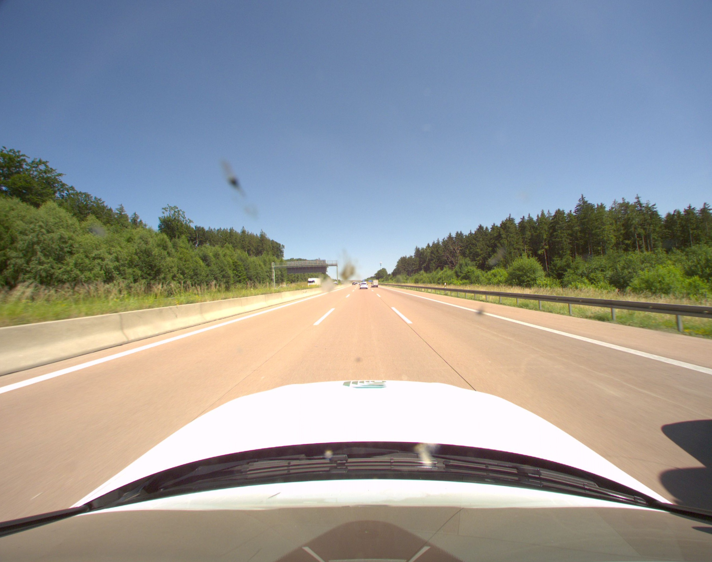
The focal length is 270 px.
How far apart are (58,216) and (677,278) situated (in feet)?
231

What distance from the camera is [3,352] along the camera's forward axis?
4.85 m

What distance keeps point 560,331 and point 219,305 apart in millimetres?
12959

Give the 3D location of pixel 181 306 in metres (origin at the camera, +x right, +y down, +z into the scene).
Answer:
(-6.47, 0.95, 9.59)

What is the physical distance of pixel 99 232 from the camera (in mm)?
42969

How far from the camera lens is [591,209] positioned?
7920 cm

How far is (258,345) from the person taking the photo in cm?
655

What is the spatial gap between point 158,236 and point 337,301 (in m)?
51.8

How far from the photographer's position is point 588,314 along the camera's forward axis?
10918mm

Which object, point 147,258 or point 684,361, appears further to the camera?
point 147,258

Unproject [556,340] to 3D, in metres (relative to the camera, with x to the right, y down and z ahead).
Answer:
(4.82, 1.48, 6.55)

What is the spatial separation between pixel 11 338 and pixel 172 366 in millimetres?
2982

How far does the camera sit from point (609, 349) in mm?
5586

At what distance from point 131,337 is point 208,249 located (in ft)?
235

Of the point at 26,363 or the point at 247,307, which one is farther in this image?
the point at 247,307

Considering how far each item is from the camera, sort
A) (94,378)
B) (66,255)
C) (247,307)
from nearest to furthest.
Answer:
1. (94,378)
2. (247,307)
3. (66,255)

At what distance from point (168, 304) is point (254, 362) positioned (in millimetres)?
6395

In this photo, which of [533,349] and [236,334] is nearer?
[533,349]

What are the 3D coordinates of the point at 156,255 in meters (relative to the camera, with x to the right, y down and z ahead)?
(-36.33, -4.26, 47.22)

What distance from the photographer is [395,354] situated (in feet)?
17.9

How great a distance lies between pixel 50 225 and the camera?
31593 millimetres

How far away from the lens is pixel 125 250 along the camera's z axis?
135 feet

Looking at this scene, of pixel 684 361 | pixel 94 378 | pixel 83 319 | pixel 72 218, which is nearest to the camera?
pixel 94 378
